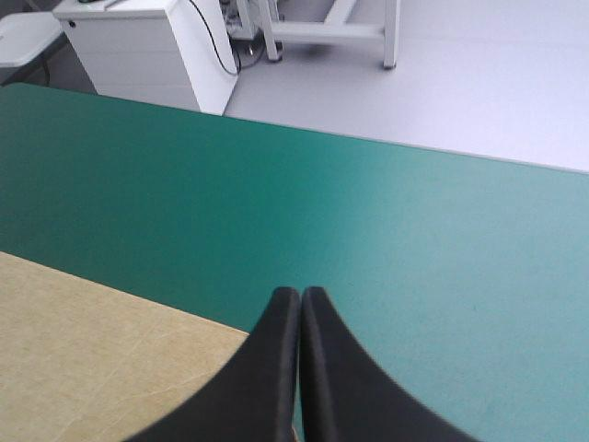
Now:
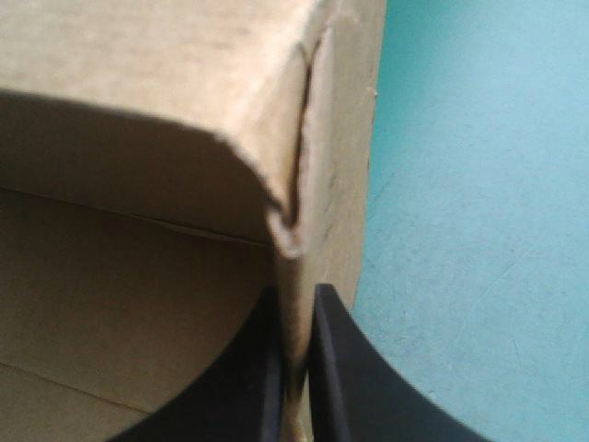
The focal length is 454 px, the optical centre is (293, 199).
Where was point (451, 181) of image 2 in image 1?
hidden
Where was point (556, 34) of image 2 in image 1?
[402, 214]
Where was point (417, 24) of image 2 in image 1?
[314, 213]
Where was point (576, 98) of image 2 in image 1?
[412, 264]
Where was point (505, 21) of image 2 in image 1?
[371, 206]
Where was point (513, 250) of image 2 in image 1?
hidden
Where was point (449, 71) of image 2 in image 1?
[335, 250]
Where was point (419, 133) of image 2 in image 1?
hidden
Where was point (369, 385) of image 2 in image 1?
on the gripper
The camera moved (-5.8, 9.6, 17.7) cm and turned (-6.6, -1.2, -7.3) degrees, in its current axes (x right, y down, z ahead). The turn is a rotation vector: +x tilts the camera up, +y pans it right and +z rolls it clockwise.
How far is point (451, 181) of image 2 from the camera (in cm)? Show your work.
Match in image 1: hidden, so can't triangulate
Estimated depth: about 27.2 cm
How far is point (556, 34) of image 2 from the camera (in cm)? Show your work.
Match in image 1: (402, 214)
Lens distortion: small
With the camera's turn undone = (402, 214) rotated by (6.6, 1.2, 7.3) degrees = (413, 176)
Shift in x = 413 - 556 = -143 px
Pixels from centre = 413 - 293 = 120 px
Depth = (focal length * move right - pixels from centre * move ahead) / shift = (454 * (-5.8) - 120 * 17.7) / (-143) = (-2633.2 - 2124) / (-143) = -4757.2 / (-143) = 33.3 cm
